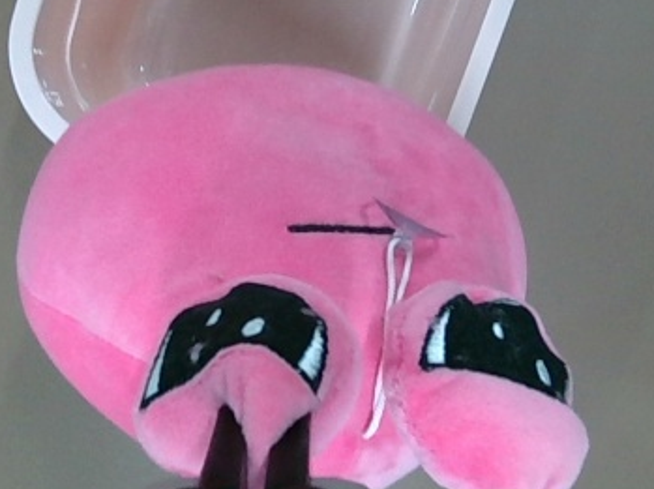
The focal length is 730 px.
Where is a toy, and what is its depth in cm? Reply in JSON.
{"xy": [276, 244], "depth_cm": 19.4}
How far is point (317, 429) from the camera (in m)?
0.153
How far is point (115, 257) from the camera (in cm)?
20.7
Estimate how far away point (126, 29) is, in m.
0.497
